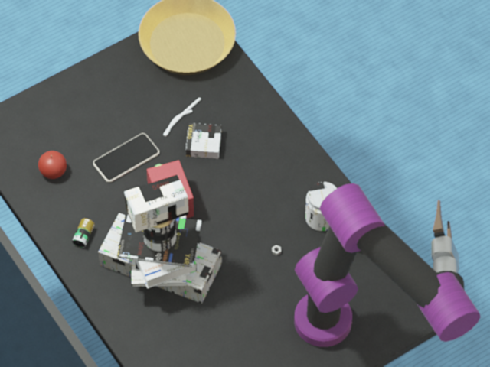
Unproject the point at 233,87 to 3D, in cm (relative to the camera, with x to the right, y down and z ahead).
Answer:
(-2.7, -23.6, 493.6)

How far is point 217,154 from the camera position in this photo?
4806 mm

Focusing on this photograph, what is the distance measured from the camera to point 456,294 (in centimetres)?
419.6

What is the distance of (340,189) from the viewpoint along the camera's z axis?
4.229 metres

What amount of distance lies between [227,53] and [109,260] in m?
0.645

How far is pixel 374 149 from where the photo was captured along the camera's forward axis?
5.895 metres

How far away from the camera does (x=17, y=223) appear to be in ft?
18.873

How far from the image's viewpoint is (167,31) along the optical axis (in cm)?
502.1

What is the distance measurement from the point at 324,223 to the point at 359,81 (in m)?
1.413

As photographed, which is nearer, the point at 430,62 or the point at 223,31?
the point at 223,31

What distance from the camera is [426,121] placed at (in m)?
5.950

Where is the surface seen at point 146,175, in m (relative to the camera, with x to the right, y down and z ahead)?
(-0.235, -0.019, 4.796)

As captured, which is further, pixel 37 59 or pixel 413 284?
pixel 37 59

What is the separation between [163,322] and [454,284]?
73.2 cm

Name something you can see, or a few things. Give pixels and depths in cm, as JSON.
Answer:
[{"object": "battery", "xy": [83, 232], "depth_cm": 467.2}, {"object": "phone", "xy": [125, 157], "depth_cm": 481.3}]

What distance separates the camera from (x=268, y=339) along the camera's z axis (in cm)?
456.0

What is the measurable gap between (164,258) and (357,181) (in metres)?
1.408
